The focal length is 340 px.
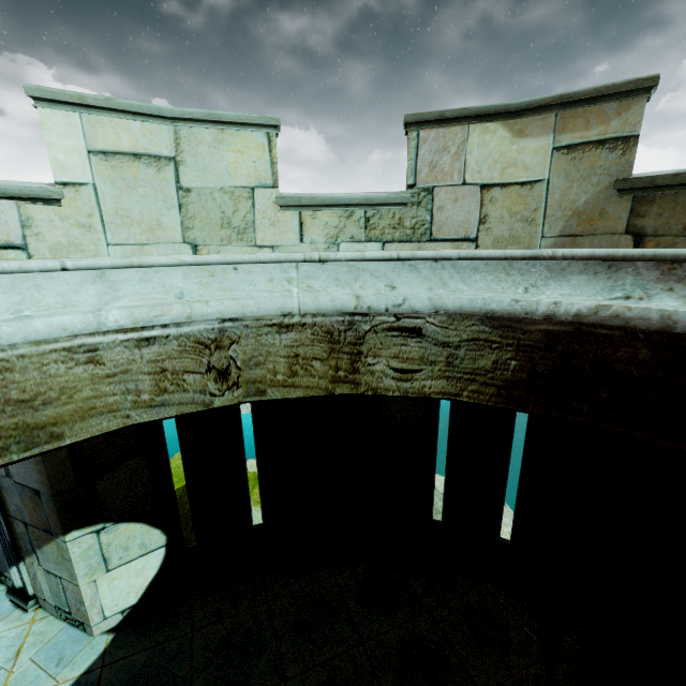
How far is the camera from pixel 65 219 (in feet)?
10.6

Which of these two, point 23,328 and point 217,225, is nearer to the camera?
point 23,328

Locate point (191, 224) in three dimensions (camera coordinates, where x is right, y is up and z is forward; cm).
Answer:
(-166, 130, 376)

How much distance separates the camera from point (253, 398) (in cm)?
160

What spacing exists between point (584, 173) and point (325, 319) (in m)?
3.37

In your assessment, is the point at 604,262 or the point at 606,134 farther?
the point at 606,134

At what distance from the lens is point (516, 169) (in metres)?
3.59

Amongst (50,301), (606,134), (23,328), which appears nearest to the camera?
(23,328)

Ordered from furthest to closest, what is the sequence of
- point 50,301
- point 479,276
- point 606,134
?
point 606,134 > point 479,276 > point 50,301

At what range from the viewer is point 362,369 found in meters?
1.61

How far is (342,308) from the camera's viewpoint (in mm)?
1491

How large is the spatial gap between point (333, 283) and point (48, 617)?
6.07m

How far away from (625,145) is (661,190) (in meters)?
0.52

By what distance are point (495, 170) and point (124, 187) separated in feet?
12.5

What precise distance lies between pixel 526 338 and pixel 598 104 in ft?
10.6

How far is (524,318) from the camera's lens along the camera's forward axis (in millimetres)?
1367

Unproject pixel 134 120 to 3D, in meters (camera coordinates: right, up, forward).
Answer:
(-2.02, 2.15, 3.32)

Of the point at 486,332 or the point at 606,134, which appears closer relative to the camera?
the point at 486,332

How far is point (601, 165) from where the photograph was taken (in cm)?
324

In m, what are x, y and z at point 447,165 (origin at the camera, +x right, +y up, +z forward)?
(1.15, 1.94, 3.76)

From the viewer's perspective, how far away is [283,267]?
1531 mm

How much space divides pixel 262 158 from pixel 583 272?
3559 mm

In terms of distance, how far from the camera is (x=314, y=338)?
1.56 m
